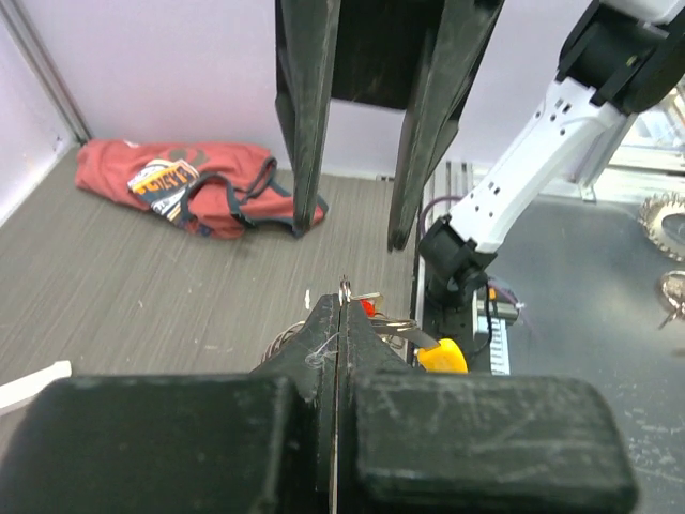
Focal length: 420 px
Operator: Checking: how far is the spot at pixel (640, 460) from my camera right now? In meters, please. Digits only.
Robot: 0.48
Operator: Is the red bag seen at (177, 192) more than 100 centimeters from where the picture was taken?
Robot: No
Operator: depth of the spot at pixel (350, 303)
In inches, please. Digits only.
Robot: 5
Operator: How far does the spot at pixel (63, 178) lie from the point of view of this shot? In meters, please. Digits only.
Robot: 0.78
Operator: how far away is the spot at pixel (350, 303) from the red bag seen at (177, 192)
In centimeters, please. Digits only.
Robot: 66
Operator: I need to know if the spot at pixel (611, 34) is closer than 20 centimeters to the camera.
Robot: No
